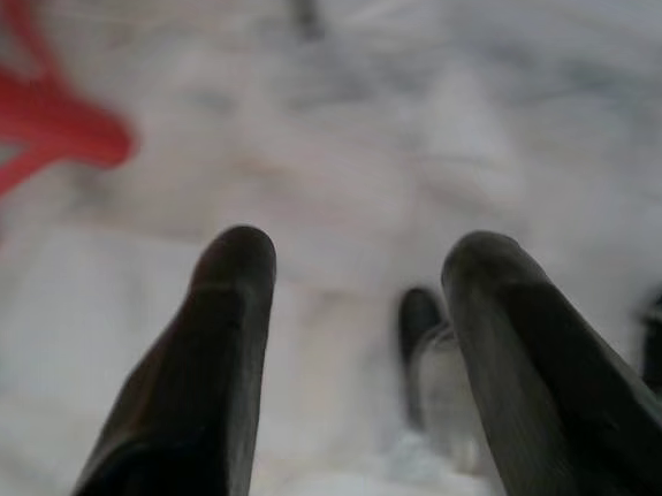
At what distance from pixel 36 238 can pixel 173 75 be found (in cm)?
33.3

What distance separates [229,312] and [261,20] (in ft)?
2.32

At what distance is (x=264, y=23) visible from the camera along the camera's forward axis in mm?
678

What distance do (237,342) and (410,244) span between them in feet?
1.87

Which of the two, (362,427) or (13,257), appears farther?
(13,257)

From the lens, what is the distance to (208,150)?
2.248ft

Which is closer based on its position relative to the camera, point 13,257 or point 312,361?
point 312,361

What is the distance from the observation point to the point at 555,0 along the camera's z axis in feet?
2.18

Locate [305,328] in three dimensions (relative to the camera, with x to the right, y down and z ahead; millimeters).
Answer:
(-35, 110, 642)

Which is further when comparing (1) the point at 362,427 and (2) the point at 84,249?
(2) the point at 84,249

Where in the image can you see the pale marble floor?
(440, 99)

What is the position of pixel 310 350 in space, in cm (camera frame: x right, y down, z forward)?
(-2.9, 14.0, 63.9)

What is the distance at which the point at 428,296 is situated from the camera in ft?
1.97

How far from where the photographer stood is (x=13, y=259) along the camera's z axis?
726 millimetres

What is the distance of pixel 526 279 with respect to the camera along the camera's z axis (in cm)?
8.1

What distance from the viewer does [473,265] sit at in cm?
9.2

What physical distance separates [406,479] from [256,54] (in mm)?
626

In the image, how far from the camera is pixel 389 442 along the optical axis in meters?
0.61
